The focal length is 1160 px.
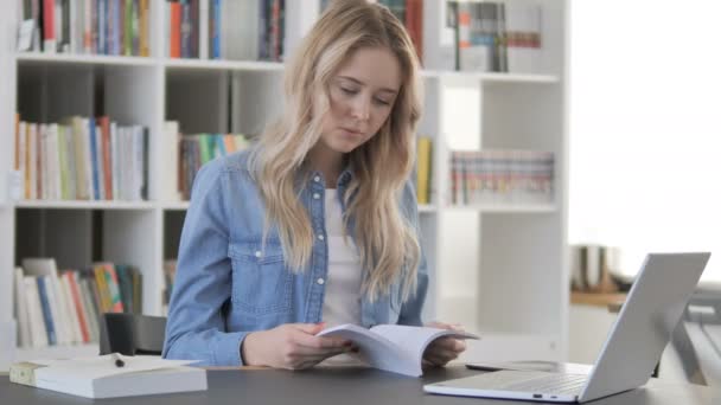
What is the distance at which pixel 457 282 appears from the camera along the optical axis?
4375 millimetres

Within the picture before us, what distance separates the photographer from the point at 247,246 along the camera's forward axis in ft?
7.12

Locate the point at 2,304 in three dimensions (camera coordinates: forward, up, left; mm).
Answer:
(3318, -293, 1021)

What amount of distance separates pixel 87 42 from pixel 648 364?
2203mm

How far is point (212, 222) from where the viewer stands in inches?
84.8

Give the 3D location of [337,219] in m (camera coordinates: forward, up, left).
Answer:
(2.30, -0.03, 0.05)

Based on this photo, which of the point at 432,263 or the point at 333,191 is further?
the point at 432,263

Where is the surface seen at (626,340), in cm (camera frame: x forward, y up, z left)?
(164, -19, -37)

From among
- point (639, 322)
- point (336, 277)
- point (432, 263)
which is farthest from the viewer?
point (432, 263)

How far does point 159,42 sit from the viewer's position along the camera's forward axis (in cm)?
347

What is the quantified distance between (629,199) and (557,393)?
2.94m

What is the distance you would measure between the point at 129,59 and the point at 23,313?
81 centimetres

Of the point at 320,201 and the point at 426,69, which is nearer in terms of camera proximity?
the point at 320,201

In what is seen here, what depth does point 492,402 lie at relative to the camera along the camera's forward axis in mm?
1621

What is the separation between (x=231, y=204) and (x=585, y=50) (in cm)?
270

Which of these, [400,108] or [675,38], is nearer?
[400,108]

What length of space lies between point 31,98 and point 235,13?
75 cm

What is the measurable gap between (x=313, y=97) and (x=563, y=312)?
1963mm

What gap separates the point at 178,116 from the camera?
3934 mm

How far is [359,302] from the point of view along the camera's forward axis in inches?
89.2

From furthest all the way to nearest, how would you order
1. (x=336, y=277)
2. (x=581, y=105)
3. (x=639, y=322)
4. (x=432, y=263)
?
(x=581, y=105) → (x=432, y=263) → (x=336, y=277) → (x=639, y=322)

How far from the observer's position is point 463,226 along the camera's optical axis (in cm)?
436

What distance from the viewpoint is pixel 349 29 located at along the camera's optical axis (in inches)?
88.0
